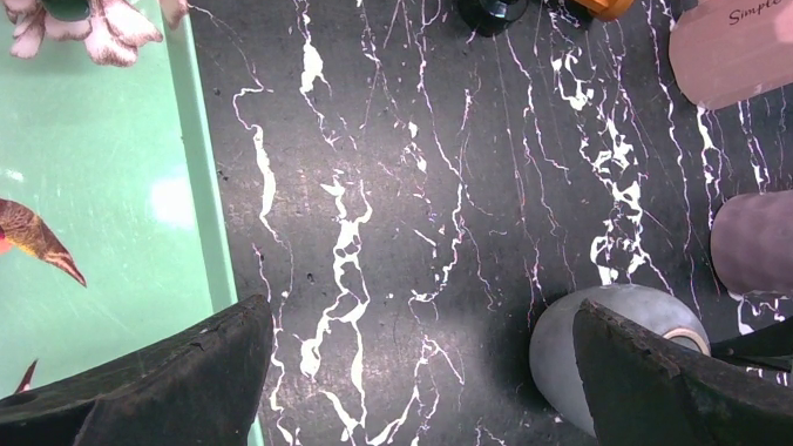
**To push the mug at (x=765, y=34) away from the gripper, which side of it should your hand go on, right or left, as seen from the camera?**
left

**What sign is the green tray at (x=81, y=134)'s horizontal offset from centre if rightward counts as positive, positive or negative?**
negative

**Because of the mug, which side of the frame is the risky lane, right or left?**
right

